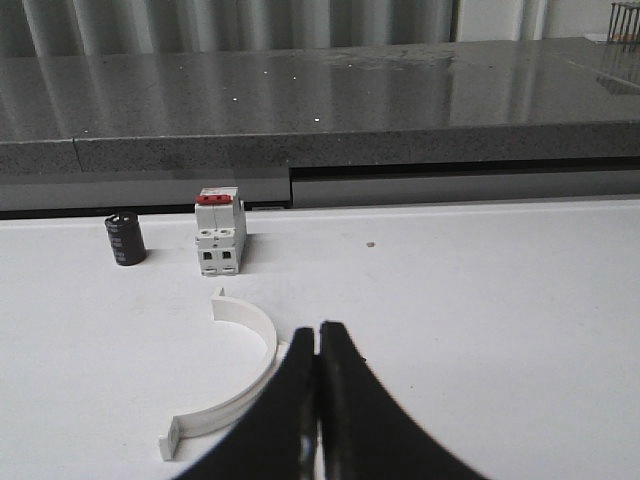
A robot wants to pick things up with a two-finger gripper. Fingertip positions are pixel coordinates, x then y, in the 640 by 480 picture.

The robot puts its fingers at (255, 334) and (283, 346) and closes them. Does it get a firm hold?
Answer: No

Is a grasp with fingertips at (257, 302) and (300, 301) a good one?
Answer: No

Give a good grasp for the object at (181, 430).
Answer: [[248, 367], [291, 367]]

